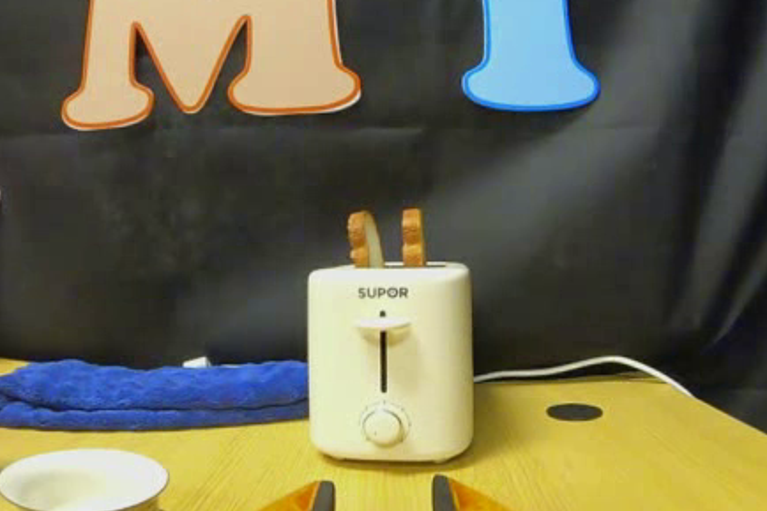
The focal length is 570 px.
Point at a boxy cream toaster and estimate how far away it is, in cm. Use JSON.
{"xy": [393, 313], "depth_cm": 40.9}
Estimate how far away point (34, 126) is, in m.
0.666
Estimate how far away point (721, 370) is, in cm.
61.5
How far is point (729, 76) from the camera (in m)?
0.588
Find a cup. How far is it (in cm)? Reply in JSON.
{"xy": [85, 490], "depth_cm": 24.4}
